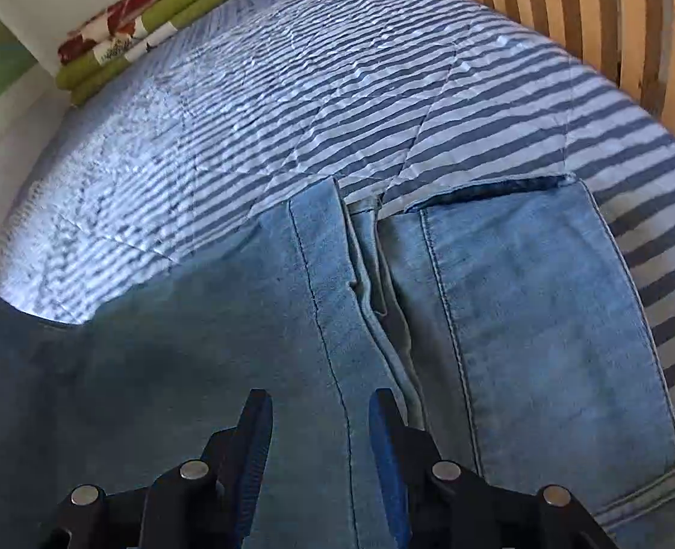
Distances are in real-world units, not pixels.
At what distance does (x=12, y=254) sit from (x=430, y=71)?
950 mm

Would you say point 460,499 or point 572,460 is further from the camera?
point 572,460

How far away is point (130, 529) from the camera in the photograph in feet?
0.18

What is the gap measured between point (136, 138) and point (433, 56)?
48.3cm

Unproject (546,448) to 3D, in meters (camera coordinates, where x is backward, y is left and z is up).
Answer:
(-0.127, -0.090, -0.071)

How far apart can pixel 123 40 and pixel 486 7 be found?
1.37 meters

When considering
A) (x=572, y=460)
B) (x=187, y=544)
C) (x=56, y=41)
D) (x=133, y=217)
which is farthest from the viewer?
(x=56, y=41)

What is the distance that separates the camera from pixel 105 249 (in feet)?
1.23

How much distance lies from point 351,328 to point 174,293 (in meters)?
0.14

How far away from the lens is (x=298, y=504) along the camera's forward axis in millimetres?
149

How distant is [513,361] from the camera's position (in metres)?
0.15

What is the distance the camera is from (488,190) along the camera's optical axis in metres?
0.20

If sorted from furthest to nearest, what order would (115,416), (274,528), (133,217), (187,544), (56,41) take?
(56,41) > (133,217) > (115,416) > (274,528) > (187,544)

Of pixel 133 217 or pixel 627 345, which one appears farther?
pixel 133 217

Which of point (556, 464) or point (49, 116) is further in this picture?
point (49, 116)

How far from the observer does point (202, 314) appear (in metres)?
0.23

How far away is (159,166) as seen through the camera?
417mm

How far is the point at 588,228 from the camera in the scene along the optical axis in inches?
6.48

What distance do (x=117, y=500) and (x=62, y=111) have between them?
1.98 metres

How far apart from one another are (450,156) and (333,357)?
0.15 meters

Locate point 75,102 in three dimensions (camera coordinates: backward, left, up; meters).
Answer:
(-1.229, 1.149, 0.803)

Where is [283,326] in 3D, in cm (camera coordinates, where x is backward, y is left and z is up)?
(-20.4, 3.0, -2.9)

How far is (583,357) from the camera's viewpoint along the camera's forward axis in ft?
0.46
